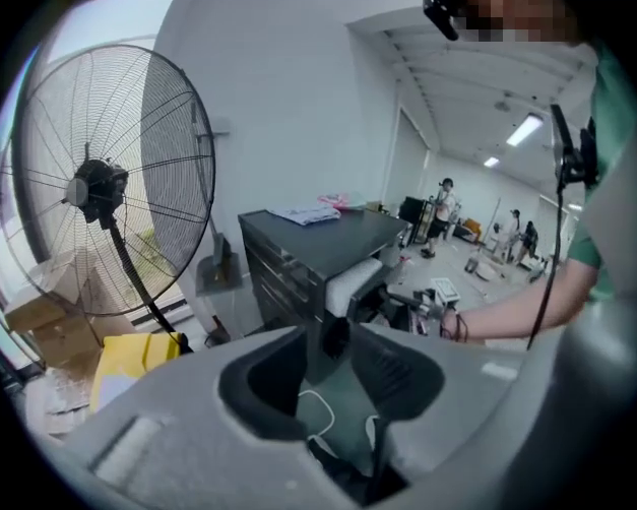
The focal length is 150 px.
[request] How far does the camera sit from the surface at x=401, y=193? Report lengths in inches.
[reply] 119.1 in.
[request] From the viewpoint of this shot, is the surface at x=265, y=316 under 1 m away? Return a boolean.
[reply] True
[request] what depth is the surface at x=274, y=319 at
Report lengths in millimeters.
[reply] 664 mm.
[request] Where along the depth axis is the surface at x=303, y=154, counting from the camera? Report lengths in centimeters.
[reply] 91.7 cm.
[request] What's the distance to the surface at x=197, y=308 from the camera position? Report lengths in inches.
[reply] 32.3 in.
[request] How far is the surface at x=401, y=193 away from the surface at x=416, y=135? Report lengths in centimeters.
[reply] 139.6 cm.
